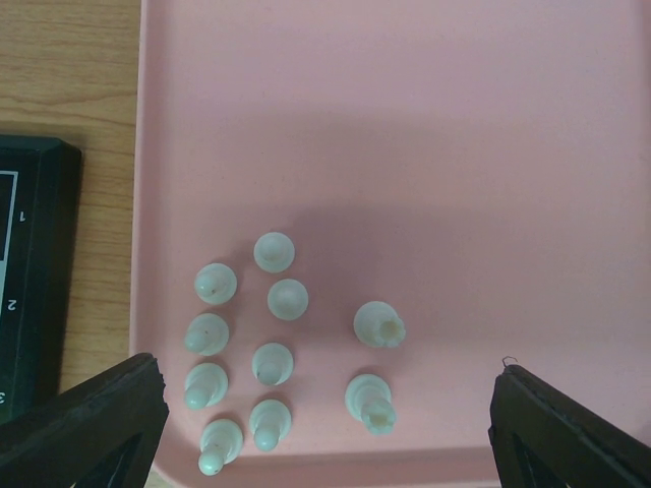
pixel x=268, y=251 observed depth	15.4 centimeters.
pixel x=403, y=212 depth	16.4 centimeters.
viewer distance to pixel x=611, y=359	16.3 centimeters.
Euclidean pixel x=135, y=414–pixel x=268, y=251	8.2 centimeters.
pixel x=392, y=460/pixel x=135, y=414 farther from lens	Pixel x=392, y=460.
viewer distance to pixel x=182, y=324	15.4 centimeters.
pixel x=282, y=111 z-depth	16.6 centimeters.
